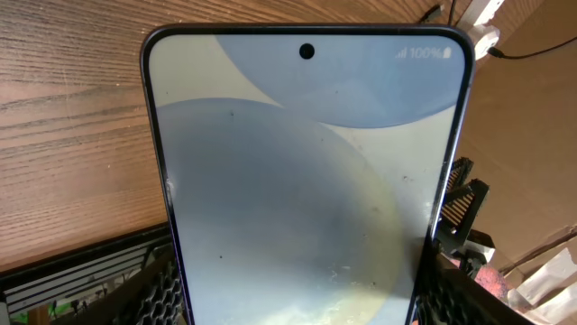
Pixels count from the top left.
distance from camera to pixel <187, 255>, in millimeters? Approximately 84 mm.
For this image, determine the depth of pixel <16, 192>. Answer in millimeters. Approximately 215 mm.
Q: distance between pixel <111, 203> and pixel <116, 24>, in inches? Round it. Approximately 7 in.
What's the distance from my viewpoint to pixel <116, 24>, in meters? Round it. Approximately 0.17 m.
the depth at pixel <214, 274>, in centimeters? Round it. Approximately 9 cm.
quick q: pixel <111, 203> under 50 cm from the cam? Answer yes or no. Yes.
